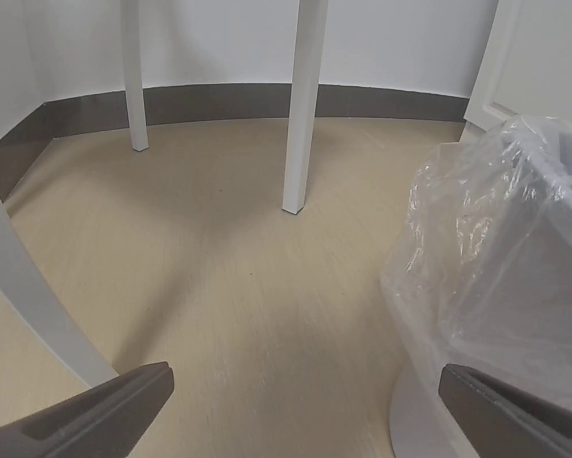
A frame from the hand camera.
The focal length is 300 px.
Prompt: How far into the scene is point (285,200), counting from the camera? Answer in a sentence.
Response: The range from the camera to point (285,200) is 44.0 cm.

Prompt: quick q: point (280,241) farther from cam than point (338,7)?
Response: No

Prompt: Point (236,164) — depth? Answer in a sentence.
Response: The picture puts point (236,164) at a depth of 55.3 cm.

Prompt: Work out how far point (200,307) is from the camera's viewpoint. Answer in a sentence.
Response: In this image, the depth of point (200,307) is roughly 30.9 cm.

